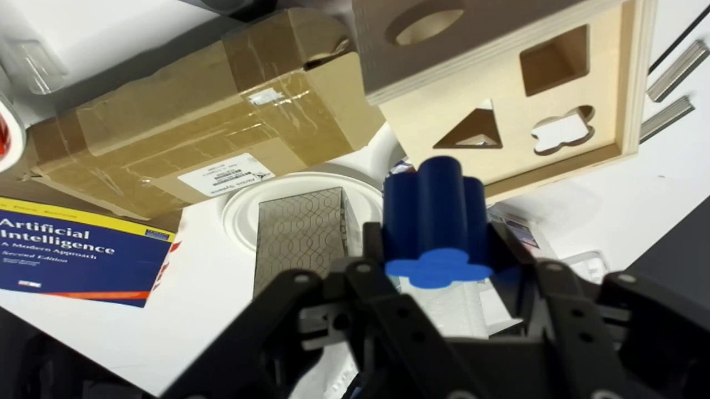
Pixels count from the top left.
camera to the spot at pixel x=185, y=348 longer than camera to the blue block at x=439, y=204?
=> Yes.
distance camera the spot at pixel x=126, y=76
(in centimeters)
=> About 35.2 centimeters.
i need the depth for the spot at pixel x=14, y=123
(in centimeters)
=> 30.9 centimeters from the camera.
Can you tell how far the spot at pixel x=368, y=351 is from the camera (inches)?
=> Maybe 4.2 inches.
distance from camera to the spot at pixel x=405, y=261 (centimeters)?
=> Maybe 14.6 centimeters.
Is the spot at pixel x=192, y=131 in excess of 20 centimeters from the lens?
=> Yes.
